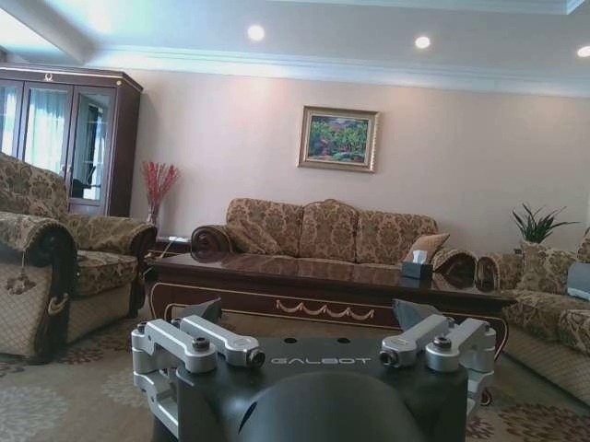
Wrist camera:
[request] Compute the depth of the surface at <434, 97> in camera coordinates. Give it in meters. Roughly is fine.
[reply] 3.7 m
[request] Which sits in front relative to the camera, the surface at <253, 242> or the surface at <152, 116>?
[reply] the surface at <253, 242>
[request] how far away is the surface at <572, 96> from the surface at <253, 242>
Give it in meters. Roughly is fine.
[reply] 3.5 m
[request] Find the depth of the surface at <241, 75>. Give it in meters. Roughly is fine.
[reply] 3.8 m
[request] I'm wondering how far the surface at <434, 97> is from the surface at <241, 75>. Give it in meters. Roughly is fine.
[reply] 2.0 m
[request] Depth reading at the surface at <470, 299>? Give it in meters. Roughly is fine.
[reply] 1.6 m
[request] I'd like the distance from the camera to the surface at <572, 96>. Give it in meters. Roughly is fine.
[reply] 3.6 m
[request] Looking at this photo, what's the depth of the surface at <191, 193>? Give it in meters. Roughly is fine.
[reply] 3.8 m
